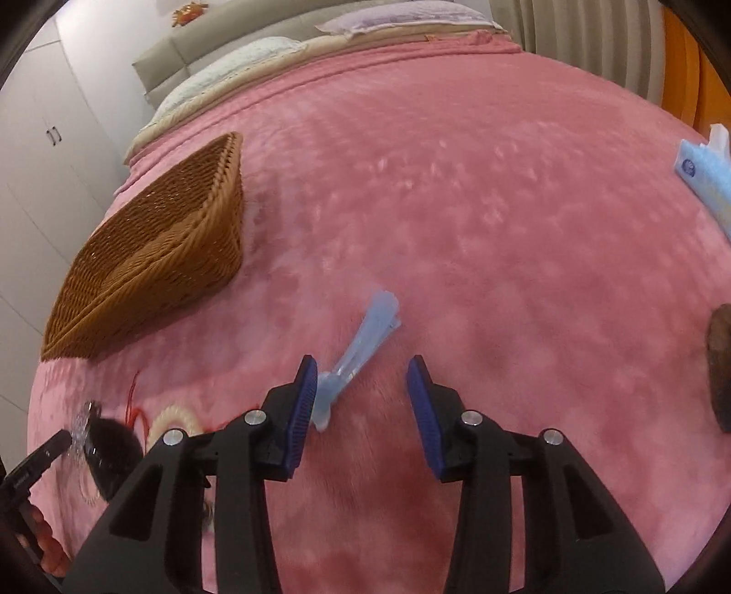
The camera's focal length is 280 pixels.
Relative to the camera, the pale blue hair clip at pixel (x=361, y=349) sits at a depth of 13 cm.
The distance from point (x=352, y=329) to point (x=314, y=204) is 12 cm.
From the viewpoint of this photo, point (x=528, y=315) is 12 cm away.
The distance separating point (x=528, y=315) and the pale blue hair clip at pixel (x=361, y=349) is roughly 8 cm.
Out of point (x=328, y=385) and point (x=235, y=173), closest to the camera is point (x=328, y=385).
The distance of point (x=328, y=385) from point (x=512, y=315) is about 9 cm.
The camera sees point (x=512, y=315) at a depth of 12 cm.
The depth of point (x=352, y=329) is 14 cm.
